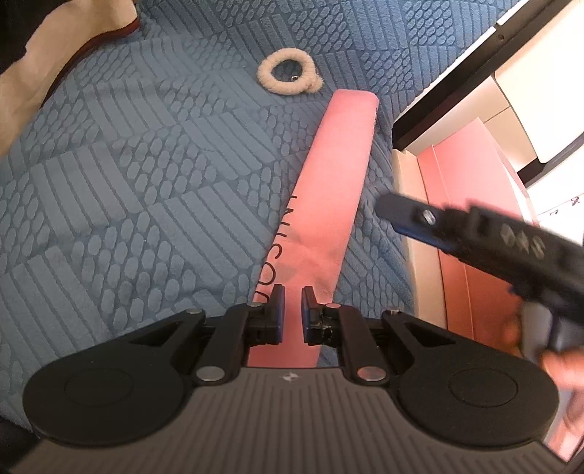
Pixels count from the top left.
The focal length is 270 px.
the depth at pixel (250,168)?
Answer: The depth is 225mm.
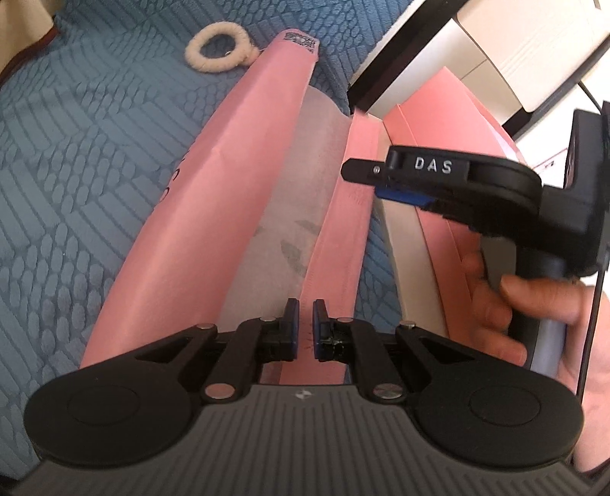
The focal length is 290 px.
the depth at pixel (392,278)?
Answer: The depth is 236mm.
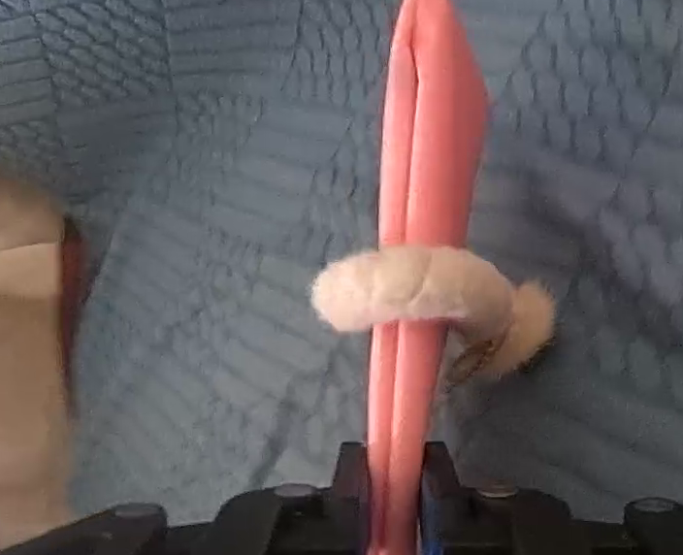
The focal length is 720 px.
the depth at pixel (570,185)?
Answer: The depth is 194mm.
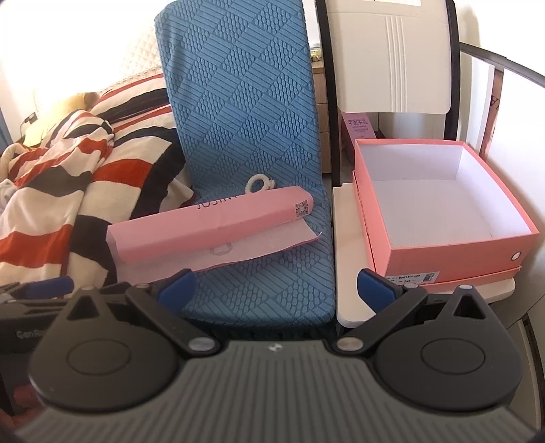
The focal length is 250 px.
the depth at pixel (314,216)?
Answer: The depth is 520mm.
